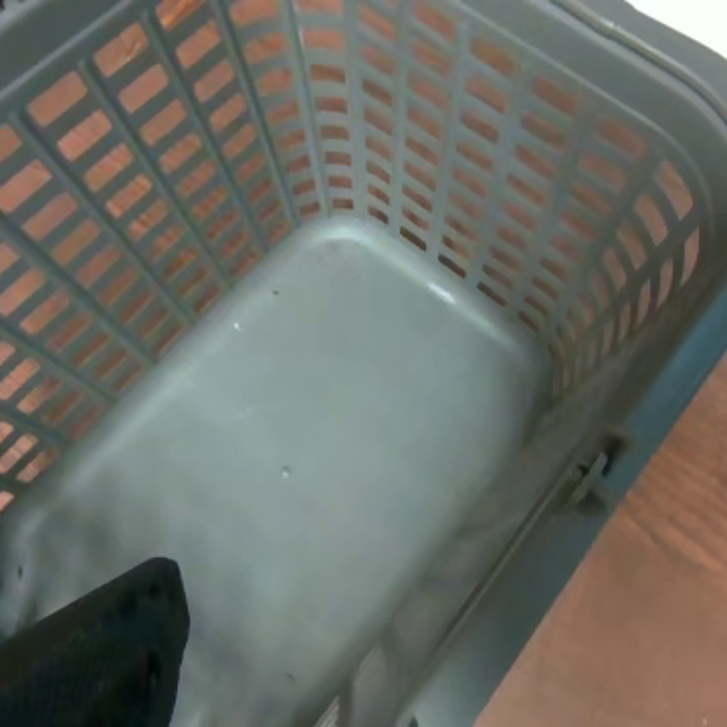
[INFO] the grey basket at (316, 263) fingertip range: 42.0 cm
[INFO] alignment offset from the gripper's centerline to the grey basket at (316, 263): 10.7 cm to the left; 7.5 cm down
